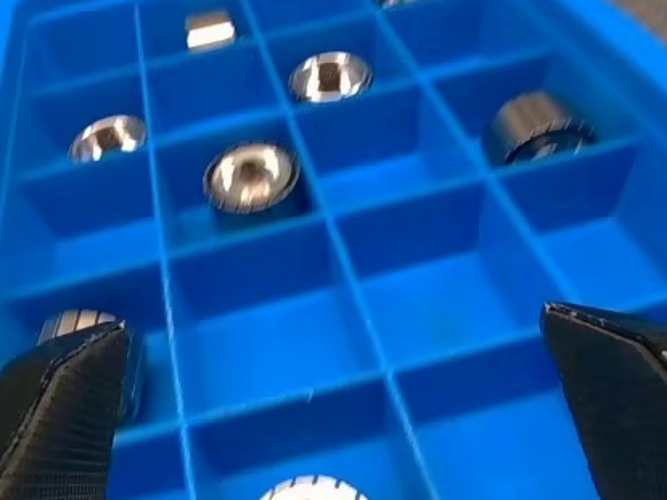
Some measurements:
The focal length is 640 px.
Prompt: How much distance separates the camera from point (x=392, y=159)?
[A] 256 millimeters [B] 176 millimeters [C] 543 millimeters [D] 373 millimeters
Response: [A]

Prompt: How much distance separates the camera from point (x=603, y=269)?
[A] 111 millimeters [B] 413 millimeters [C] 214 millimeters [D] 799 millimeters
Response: [C]

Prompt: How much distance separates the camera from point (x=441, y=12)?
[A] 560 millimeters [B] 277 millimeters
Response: [B]

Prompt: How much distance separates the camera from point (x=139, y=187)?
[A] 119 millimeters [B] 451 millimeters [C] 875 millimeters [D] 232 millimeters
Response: [D]

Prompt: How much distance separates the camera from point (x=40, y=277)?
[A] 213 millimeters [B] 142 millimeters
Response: [A]

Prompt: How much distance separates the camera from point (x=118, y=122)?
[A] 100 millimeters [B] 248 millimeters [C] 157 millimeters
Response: [B]

